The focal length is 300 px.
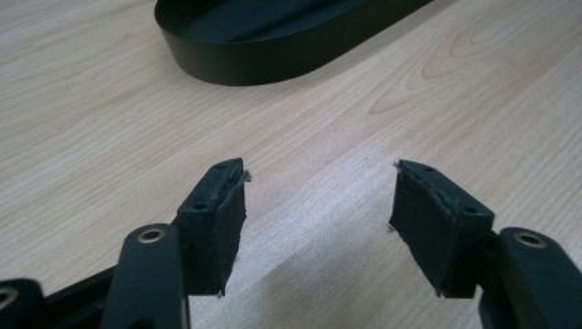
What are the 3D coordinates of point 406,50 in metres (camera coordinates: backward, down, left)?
(-0.202, -0.078, -0.079)

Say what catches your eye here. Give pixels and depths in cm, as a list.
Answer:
- black tray (275, 47): 17.9 cm

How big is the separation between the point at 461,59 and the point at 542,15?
0.079 metres

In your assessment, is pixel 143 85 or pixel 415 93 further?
pixel 143 85

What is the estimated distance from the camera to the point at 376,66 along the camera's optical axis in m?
0.195

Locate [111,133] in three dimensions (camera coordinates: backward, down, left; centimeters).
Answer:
(-18.4, -1.9, 11.1)

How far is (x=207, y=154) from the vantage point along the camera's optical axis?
0.164 meters

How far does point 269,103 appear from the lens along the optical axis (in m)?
0.184

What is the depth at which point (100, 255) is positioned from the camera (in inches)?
5.24

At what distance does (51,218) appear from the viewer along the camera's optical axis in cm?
14.8

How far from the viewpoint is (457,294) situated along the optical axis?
0.072 metres

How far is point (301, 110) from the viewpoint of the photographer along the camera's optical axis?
0.583 ft

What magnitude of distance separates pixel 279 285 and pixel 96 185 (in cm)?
11.4

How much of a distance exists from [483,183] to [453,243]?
8.3 centimetres

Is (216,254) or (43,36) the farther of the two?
(43,36)

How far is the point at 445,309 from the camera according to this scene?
0.347 feet

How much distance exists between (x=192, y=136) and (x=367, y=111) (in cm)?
10.2

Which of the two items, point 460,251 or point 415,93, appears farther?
point 415,93
